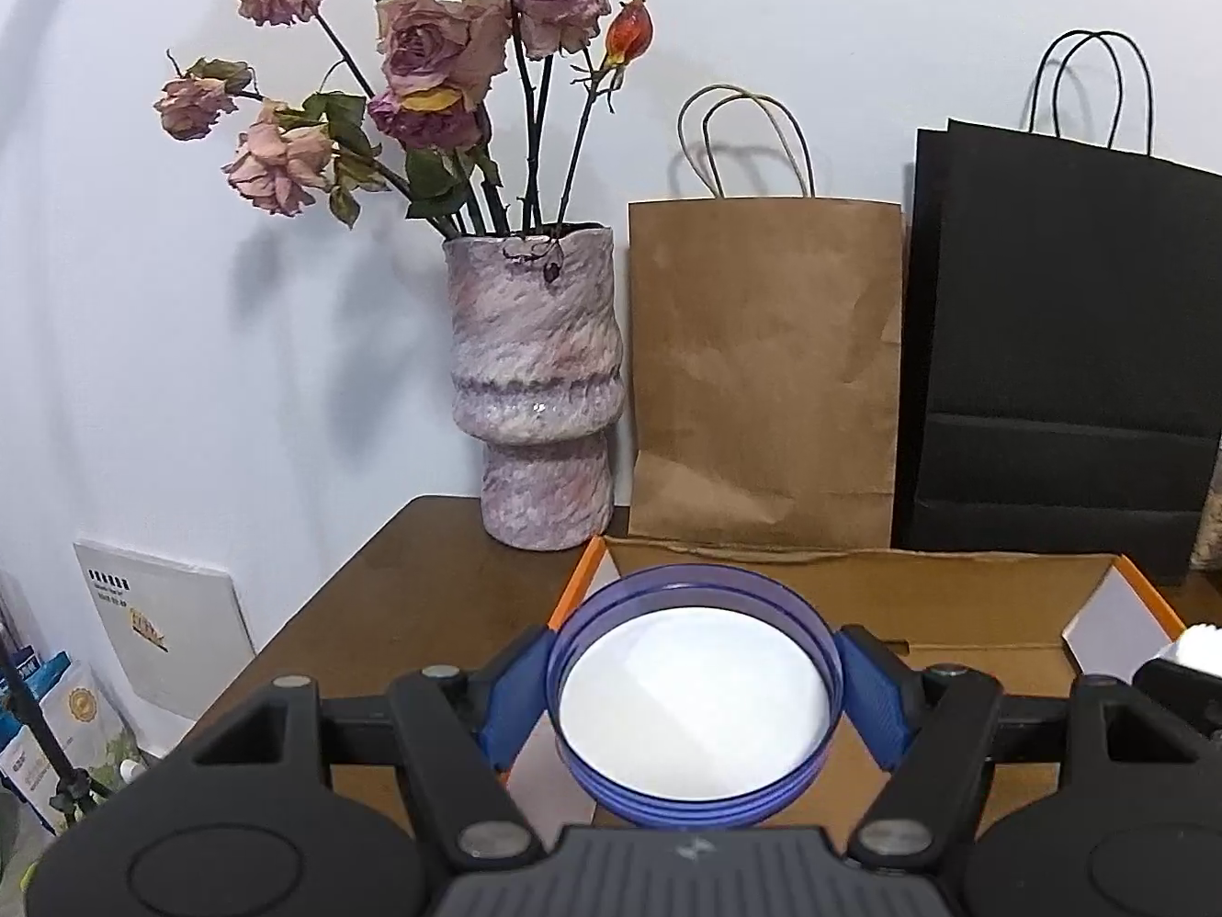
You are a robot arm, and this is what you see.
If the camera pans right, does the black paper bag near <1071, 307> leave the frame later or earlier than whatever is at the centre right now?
Later

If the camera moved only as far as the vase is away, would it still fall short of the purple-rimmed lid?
No

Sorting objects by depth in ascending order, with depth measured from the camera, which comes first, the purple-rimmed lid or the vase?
The purple-rimmed lid

